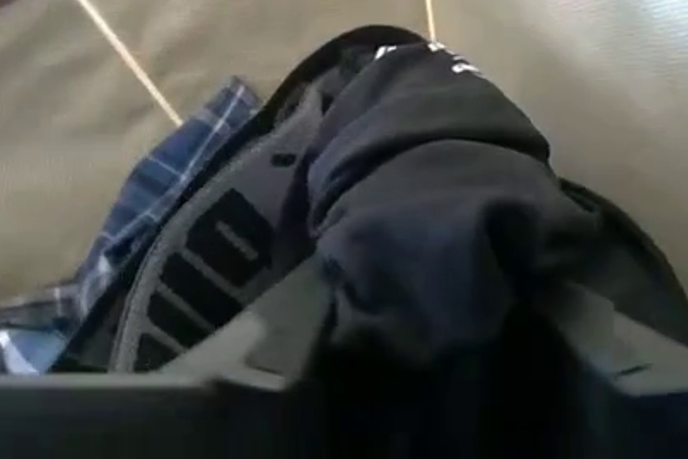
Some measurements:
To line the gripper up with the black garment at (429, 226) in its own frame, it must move 2 centimeters up.
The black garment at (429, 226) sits 8 centimeters from the camera.
